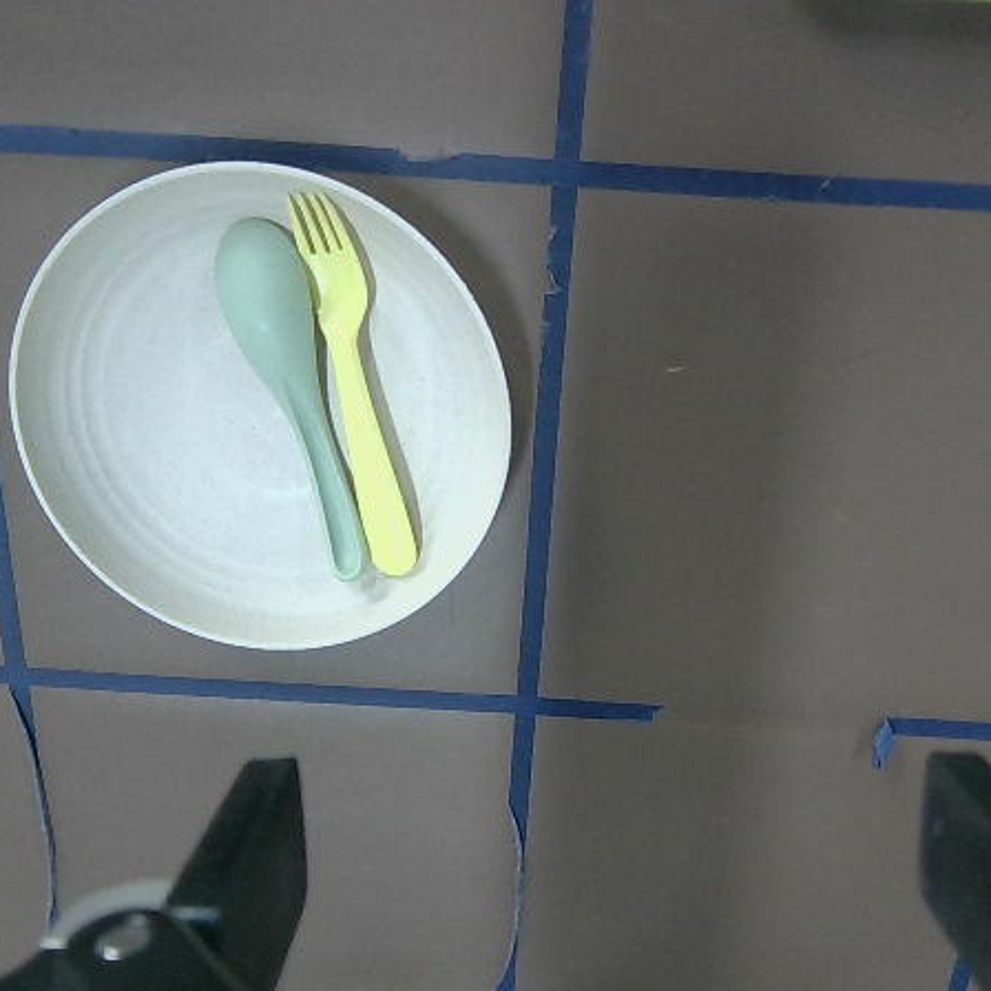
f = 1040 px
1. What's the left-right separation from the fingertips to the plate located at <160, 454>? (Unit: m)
left: 0.177
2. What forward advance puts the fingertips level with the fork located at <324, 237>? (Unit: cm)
26.3
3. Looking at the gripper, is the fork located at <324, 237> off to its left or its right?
left
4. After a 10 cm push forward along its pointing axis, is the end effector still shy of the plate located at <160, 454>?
yes
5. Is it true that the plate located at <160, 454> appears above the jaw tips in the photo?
yes
